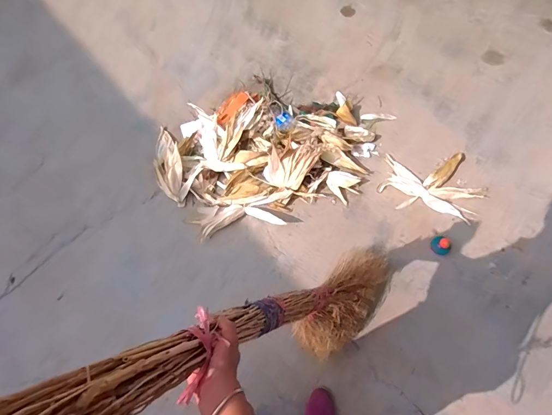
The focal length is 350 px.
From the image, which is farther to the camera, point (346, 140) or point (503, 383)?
point (346, 140)

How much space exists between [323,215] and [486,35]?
141.1cm

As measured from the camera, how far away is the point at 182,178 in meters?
1.458

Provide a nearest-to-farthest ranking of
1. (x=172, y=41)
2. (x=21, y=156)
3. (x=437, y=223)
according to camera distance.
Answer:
(x=437, y=223) → (x=21, y=156) → (x=172, y=41)

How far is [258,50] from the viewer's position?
1.884 m

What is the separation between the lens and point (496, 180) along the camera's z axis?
1.494 m

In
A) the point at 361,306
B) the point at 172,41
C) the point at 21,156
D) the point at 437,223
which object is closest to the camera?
the point at 361,306

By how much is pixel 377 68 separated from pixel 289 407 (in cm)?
158.0

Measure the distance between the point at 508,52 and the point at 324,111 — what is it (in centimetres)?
105.3

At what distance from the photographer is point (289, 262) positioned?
53.30 inches

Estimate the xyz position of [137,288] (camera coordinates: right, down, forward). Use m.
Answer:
(-0.544, 0.318, 1.371)

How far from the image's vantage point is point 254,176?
1.481m

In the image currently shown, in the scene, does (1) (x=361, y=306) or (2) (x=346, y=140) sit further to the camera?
(2) (x=346, y=140)

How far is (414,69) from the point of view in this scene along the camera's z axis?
177.4 cm

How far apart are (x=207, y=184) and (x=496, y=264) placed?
3.928ft

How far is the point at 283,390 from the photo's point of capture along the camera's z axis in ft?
3.887

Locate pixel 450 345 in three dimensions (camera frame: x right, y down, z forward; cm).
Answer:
(61.8, 48.9, 123.4)

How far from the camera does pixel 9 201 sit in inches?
58.41

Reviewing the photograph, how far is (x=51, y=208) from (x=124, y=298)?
0.526m

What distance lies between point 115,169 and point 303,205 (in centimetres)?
86.7

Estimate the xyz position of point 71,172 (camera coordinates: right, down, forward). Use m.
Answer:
(-0.911, -0.157, 1.555)

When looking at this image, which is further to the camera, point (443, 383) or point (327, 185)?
point (327, 185)

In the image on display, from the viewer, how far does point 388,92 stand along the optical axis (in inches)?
67.06
